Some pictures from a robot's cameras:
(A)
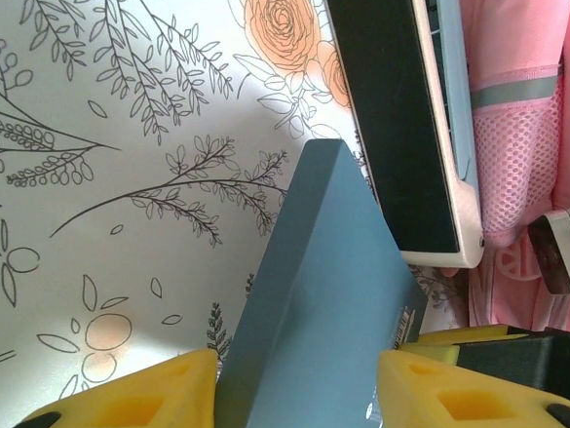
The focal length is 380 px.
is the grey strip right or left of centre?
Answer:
Right
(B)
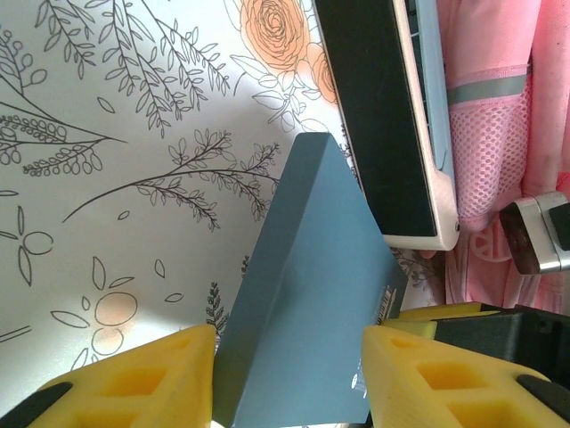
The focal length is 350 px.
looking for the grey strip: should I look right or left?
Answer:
Right
